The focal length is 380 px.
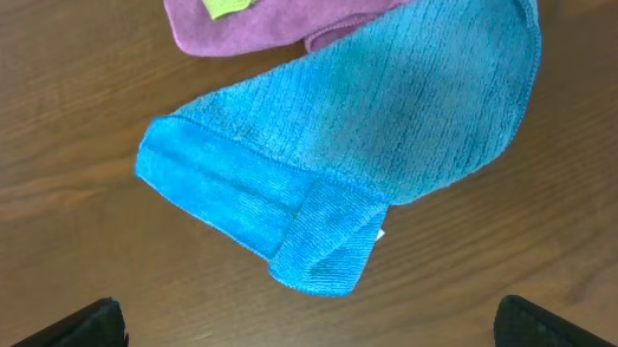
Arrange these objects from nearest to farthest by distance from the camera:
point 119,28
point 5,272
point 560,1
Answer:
point 560,1, point 5,272, point 119,28

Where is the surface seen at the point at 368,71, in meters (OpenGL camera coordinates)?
(0.040, 0.070, -0.266)

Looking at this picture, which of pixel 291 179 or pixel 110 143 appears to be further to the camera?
pixel 110 143

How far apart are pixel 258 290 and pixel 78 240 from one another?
154 mm

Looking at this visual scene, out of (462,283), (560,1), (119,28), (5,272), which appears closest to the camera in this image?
(462,283)

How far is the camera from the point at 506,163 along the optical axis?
0.26m

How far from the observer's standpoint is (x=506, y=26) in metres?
0.26

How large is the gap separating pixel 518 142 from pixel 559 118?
0.03 meters

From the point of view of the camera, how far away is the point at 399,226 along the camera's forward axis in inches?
10.21

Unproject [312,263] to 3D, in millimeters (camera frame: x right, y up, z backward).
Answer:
(2, -56, -235)

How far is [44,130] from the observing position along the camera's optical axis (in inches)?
12.98

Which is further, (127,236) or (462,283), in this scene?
(127,236)

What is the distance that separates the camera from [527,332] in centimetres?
7.8

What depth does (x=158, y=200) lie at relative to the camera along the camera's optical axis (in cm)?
29.5

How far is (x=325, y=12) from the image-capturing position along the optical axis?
0.902 feet

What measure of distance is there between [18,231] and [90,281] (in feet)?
0.27

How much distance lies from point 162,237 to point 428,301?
0.20 meters

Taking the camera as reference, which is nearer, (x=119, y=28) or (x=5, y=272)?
(x=5, y=272)

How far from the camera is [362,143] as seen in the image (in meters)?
0.25

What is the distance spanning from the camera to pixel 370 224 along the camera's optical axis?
247mm

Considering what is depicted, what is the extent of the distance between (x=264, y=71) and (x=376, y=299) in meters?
0.19

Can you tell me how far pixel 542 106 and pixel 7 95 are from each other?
1.454 ft

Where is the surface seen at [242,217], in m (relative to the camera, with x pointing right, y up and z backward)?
(-0.048, -0.032, -0.274)
